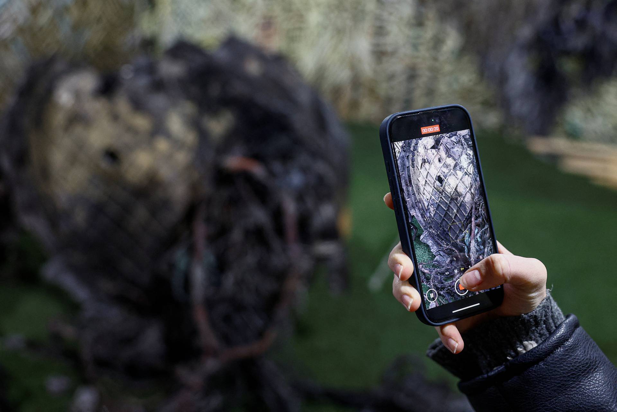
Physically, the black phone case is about 14.5 cm in length.
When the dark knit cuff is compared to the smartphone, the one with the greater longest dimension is the smartphone.
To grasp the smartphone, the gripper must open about 6.4 cm.
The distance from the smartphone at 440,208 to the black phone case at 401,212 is 3.2 cm.
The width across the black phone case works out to 6.2 cm.
